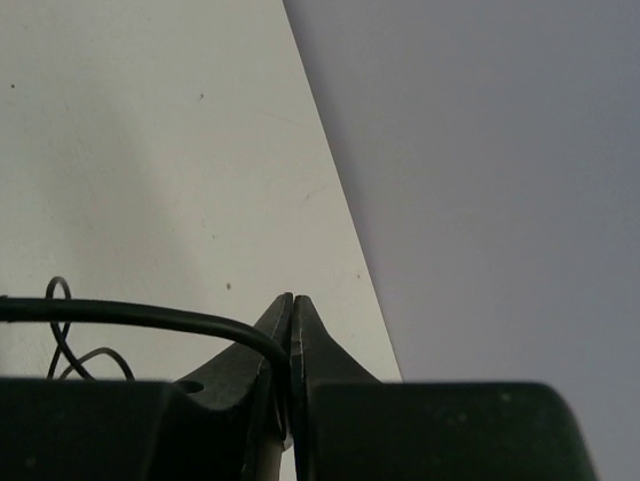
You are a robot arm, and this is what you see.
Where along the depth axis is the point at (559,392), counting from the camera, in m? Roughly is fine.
0.50 m
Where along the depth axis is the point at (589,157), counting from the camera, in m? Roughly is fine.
0.42 m
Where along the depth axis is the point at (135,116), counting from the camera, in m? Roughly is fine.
0.43 m
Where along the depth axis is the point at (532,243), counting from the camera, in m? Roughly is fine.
0.47 m
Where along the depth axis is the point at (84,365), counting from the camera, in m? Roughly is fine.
0.37 m
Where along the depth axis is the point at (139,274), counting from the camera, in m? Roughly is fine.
0.42 m
